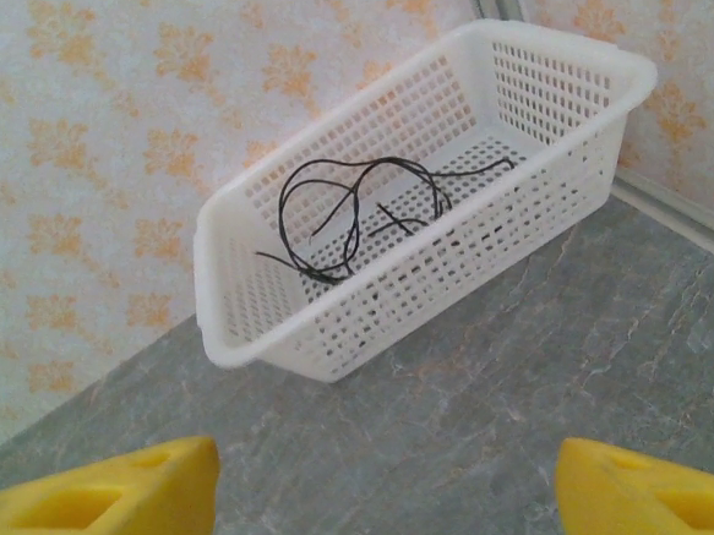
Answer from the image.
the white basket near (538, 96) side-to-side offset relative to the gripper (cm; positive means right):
+13.2
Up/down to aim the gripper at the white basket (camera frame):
up
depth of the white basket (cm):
41.8
